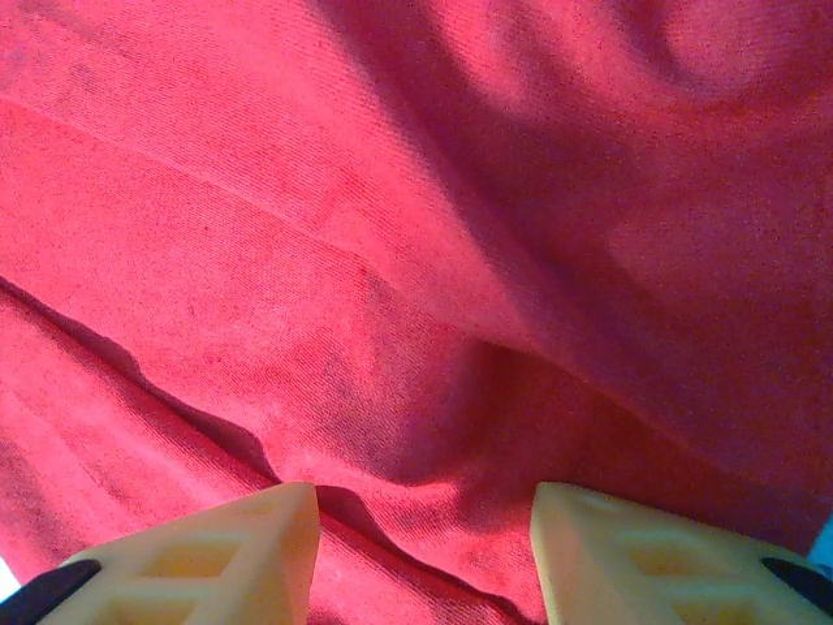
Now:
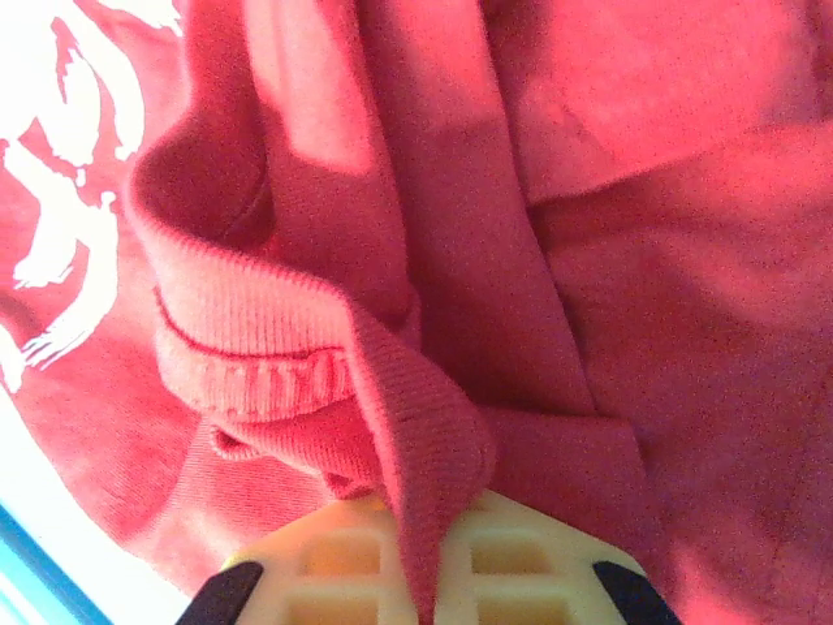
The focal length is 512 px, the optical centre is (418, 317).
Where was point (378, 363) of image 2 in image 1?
out of view
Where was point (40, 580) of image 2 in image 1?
out of view
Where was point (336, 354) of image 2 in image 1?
out of view
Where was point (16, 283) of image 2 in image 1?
out of view
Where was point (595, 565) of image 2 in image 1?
on the gripper
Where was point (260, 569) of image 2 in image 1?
on the gripper
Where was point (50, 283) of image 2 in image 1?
out of view
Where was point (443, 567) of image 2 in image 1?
on the gripper
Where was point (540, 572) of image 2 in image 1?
on the gripper
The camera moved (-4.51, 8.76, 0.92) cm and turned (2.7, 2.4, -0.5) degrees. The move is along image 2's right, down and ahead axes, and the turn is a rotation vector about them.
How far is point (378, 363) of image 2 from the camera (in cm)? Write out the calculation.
In image 1: out of view, so can't triangulate
Depth ≈ 6.9 cm
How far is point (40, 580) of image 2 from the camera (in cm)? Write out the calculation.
In image 1: out of view, so can't triangulate
Depth ≈ 23.0 cm
